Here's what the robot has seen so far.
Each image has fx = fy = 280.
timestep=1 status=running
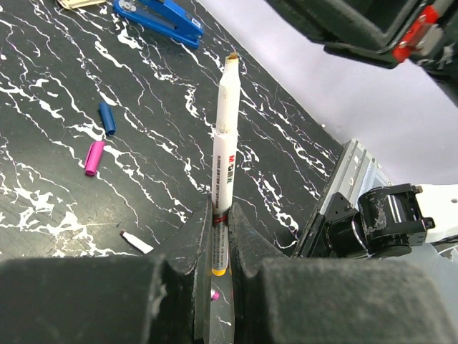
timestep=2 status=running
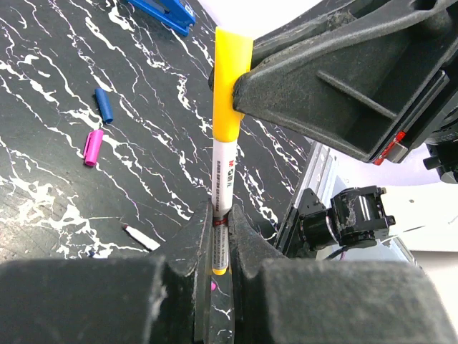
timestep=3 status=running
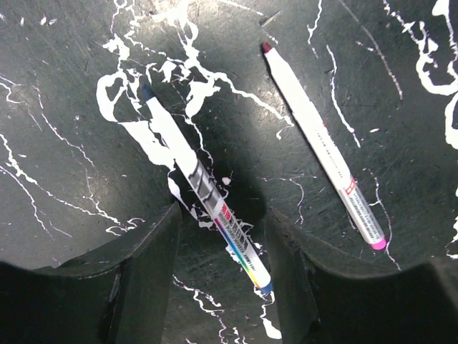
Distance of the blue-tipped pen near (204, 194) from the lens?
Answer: Its depth is about 14.5 centimetres.
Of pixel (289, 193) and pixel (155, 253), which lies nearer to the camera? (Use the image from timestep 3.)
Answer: I'd say pixel (155, 253).
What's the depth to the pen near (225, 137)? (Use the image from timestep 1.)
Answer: Maybe 11.3 centimetres.
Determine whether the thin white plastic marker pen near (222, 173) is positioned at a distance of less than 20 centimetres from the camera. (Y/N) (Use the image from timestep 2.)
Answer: Y
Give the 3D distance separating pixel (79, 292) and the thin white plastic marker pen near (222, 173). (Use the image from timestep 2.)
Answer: The distance is about 9.5 centimetres.
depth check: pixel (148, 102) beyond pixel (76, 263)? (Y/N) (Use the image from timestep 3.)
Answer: Y
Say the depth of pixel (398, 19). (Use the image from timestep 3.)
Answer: It's 12.1 centimetres away.
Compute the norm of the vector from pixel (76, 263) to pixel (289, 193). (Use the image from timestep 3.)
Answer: Just about 10.9 centimetres.
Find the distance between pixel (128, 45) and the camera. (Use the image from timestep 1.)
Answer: Estimated at 43.7 centimetres.
